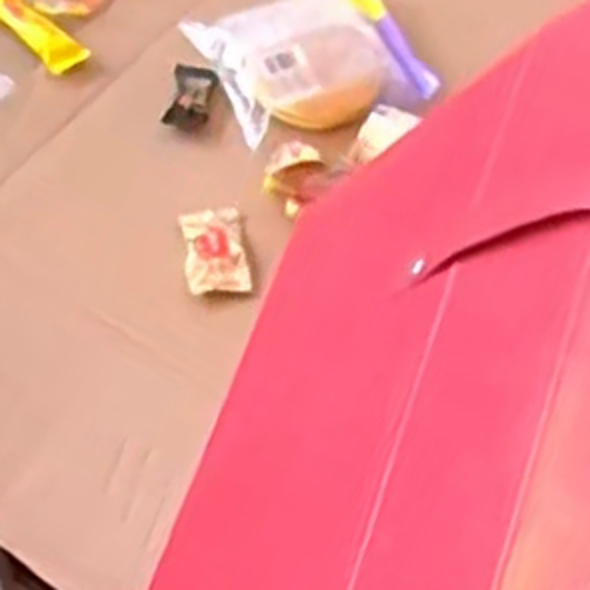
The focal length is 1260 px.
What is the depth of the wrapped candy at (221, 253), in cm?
65.1
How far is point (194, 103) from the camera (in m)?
0.702
